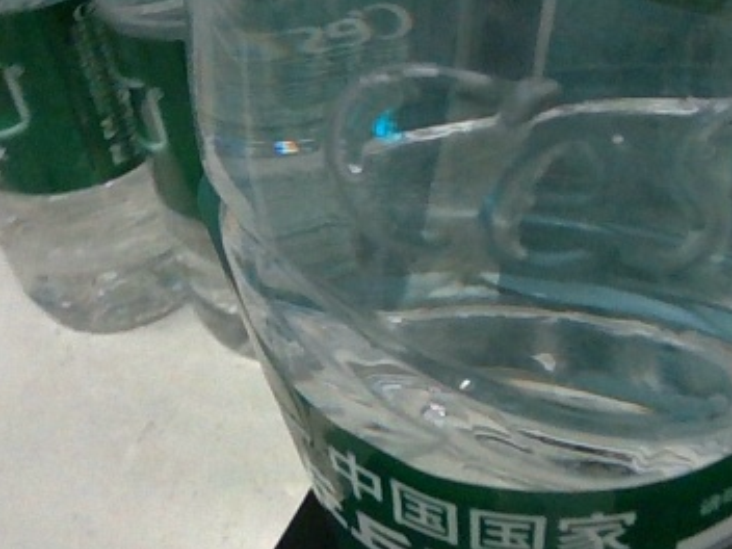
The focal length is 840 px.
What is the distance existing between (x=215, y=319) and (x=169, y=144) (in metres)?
0.073

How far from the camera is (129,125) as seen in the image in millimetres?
240

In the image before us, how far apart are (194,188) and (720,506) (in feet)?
0.597

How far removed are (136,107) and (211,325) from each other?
87 mm

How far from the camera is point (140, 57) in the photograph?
0.649 ft

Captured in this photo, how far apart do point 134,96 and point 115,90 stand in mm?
27

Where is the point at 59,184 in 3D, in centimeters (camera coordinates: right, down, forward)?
(-8.6, -2.6, 24.2)

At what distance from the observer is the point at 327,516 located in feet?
0.233

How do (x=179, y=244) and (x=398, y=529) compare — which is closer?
(x=398, y=529)

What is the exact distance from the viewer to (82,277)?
0.884 ft

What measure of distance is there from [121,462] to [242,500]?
0.040 m

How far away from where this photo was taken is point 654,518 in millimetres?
56

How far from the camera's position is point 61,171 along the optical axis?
23.9cm

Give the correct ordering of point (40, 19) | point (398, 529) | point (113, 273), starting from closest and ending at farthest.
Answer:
point (398, 529)
point (40, 19)
point (113, 273)

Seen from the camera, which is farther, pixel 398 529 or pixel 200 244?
pixel 200 244

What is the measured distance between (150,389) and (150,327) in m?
0.028

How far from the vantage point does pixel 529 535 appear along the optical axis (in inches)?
2.39

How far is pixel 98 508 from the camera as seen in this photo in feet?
0.778

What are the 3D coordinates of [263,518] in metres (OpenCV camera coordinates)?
(-0.027, 0.066, 0.229)

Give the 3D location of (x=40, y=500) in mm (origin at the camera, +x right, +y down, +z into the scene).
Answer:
(-90, 63, 241)

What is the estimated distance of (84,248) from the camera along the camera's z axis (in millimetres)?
260

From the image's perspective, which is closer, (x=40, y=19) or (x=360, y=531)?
(x=360, y=531)

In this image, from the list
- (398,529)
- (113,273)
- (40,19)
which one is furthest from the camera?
(113,273)
